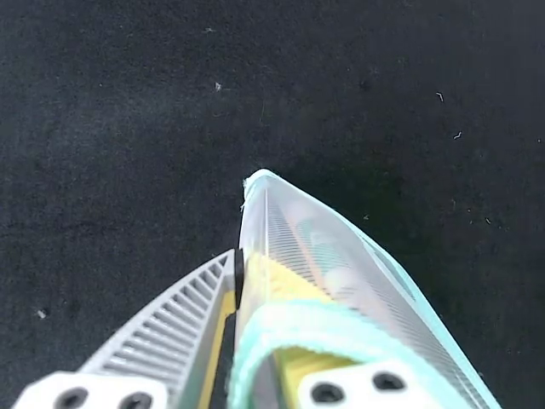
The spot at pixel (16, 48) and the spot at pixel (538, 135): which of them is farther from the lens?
spot at pixel (538, 135)
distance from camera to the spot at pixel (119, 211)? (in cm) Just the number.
19.3
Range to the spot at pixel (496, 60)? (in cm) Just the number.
20.4
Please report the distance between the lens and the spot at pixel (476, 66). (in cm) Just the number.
20.3
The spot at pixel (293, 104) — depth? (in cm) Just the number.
19.6
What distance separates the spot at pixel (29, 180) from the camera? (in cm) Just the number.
18.7
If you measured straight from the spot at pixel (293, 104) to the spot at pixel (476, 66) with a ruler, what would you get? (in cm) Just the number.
9.9
